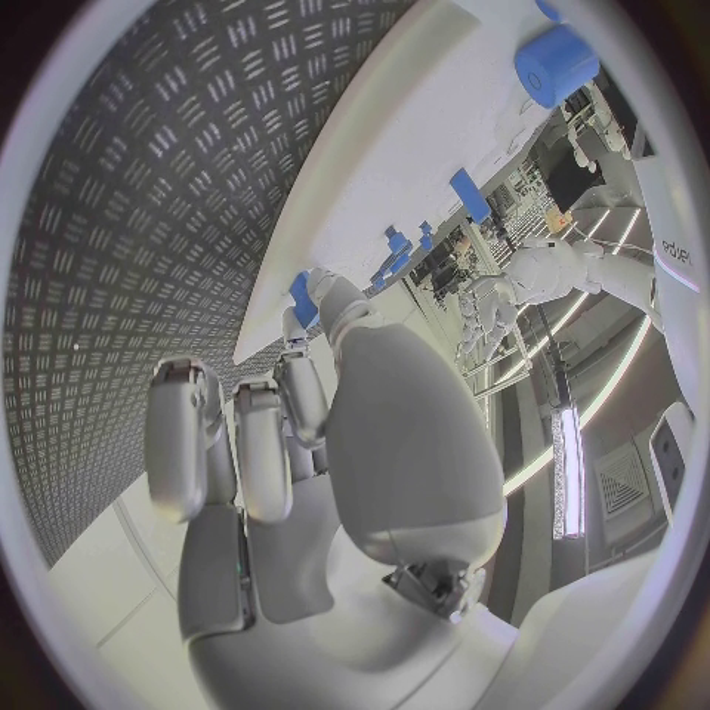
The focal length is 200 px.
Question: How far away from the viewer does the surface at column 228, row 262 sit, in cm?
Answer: 8

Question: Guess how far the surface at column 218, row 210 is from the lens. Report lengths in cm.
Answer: 5

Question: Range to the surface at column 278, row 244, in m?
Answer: 0.09

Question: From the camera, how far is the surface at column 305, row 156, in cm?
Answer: 6

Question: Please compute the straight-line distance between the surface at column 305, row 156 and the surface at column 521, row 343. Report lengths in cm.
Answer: 163

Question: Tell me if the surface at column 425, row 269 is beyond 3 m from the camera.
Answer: No

